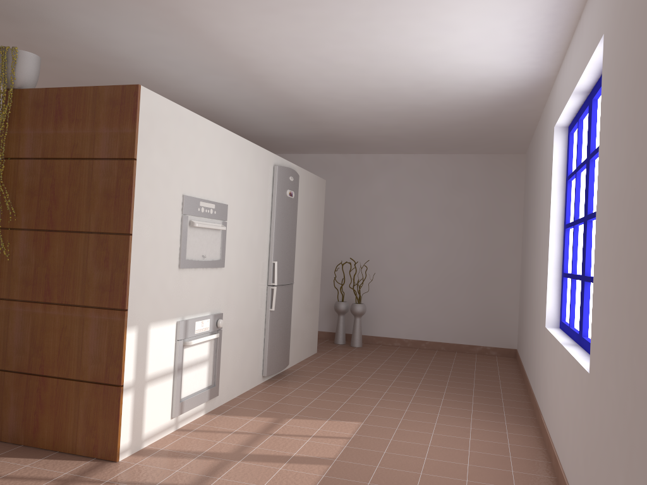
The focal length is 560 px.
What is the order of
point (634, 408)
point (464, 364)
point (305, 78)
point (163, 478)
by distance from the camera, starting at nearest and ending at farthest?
point (634, 408), point (163, 478), point (305, 78), point (464, 364)

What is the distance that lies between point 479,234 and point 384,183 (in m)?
1.39

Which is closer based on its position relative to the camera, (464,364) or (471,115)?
(471,115)

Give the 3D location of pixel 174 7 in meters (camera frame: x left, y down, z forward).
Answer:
(0.84, -1.33, 3.16)

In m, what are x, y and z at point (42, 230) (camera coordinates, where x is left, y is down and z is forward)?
(1.57, -0.07, 3.14)

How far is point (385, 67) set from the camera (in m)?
4.00

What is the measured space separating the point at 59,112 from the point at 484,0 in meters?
2.36

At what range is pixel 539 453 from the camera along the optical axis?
134 inches

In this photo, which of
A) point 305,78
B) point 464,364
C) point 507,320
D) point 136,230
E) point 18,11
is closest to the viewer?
point 136,230

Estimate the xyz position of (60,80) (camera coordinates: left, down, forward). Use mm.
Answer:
(2220, -1371, 4739)

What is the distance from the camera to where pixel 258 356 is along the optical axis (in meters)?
4.75

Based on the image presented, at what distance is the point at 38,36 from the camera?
12.2 feet

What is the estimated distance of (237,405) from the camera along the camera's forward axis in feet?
13.5

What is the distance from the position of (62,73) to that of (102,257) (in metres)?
2.31

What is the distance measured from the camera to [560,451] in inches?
120

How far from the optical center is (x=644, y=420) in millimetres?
1541

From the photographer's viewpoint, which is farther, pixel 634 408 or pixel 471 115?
pixel 471 115

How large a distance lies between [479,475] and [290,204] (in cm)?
291

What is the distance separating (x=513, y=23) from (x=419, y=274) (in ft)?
14.4

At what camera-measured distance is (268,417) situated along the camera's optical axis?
388 centimetres

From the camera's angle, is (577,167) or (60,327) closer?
(60,327)

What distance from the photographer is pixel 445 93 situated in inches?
179

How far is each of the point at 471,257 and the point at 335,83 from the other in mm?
3475
